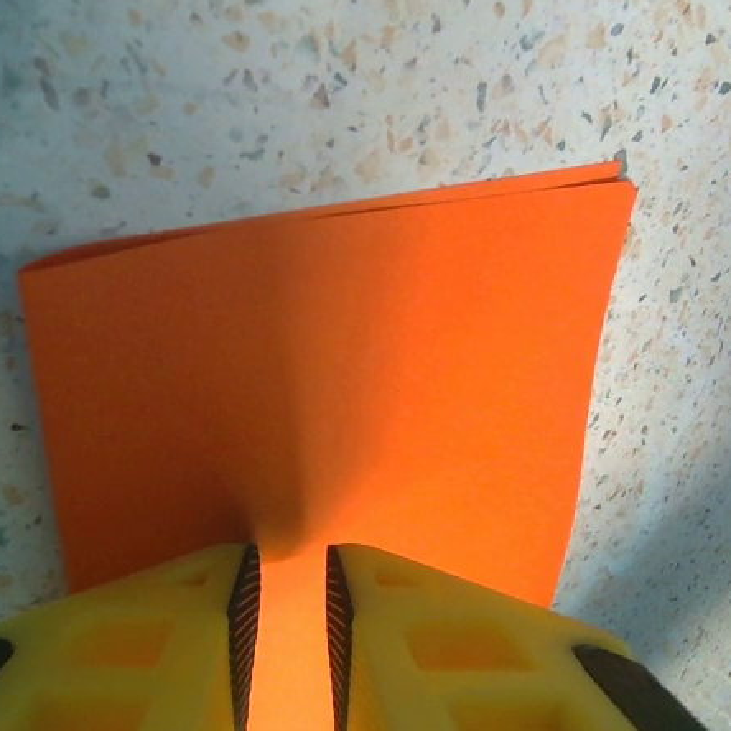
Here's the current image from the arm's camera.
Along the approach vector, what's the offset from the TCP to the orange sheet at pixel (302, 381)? Around 0.5 centimetres forward.
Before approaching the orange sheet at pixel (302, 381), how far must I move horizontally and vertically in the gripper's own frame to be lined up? It's 0.1 centimetres right and 3.0 centimetres up.
